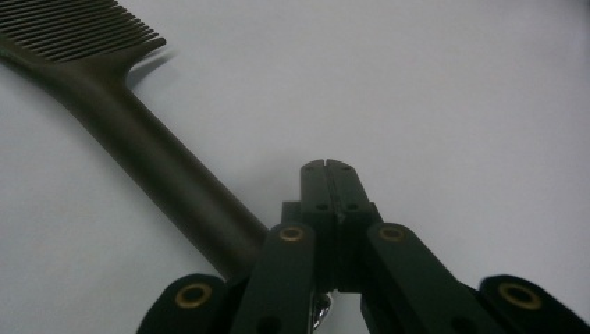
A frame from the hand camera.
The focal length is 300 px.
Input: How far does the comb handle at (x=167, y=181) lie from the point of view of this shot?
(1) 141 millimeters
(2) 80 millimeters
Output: 2
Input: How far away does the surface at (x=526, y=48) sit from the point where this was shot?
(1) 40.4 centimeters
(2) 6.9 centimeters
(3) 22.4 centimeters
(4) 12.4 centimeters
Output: 3
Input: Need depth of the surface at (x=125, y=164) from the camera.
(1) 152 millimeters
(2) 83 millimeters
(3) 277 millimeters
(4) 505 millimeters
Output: 2
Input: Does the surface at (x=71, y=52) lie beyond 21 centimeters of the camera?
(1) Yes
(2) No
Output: 2
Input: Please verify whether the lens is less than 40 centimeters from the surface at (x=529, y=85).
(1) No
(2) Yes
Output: 2
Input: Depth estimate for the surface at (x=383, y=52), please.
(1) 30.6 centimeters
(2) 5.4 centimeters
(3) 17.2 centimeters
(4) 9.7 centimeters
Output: 3
